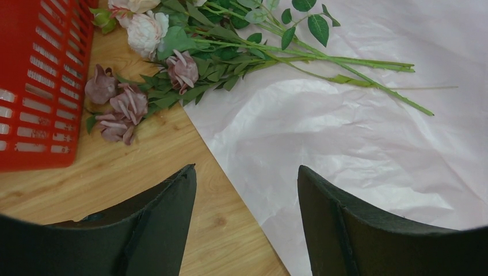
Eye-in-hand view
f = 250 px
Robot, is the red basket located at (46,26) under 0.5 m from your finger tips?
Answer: yep
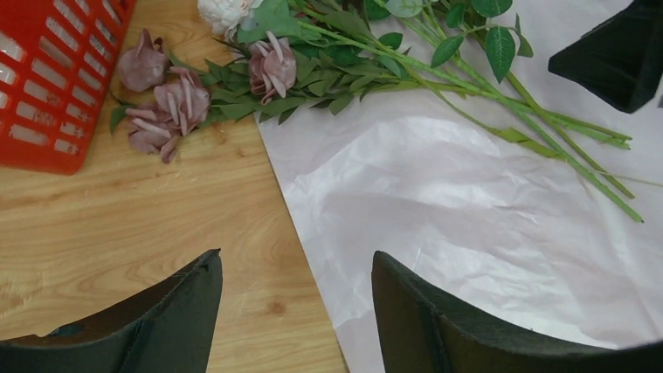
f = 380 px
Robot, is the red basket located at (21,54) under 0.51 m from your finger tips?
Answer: yep
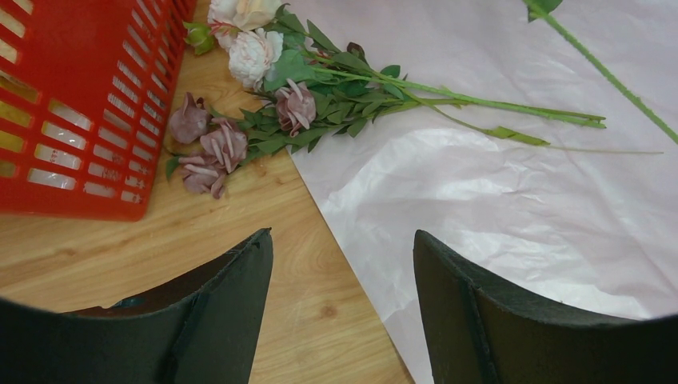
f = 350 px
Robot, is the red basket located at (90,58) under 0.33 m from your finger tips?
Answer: yep
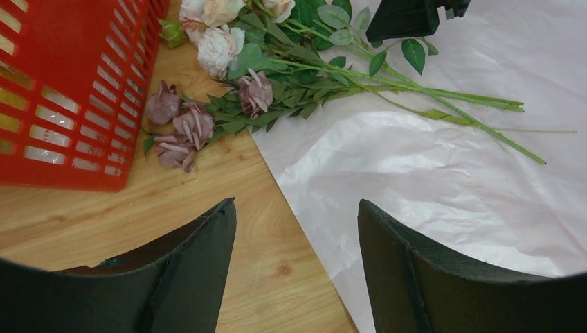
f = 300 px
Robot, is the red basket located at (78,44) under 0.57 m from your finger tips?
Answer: yep
